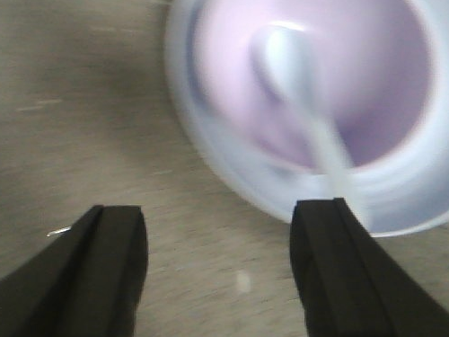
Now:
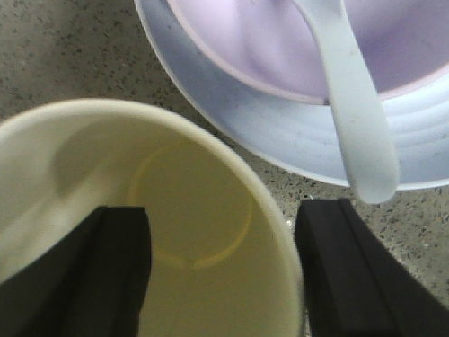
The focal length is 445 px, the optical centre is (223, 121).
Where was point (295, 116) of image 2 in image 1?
[291, 183]
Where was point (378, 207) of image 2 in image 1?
hidden
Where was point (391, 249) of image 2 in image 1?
hidden
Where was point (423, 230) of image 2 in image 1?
hidden
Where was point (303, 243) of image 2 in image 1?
on the gripper
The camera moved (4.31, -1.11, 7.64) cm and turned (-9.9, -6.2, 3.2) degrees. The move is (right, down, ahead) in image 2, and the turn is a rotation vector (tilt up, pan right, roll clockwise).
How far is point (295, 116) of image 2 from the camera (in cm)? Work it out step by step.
Match in image 1: (291, 183)
Lens distortion: small
Without the rotation = (291, 183) rotated by (9.9, 6.2, -3.2) degrees = (342, 101)
Parallax in x = 342 − 295 = 47 px
Pixels from centre = 342 − 223 = 119 px
Depth = (focal length × move right − pixels from centre × move ahead) / parallax = (445 × 4.31 − 119 × 7.64) / 47 = (1917.95 − 909.16) / 47 = 1008.79 / 47 = 21.5 cm
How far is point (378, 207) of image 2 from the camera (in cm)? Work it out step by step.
Match in image 1: hidden, so can't triangulate
Depth by eye ≈ 22.5 cm
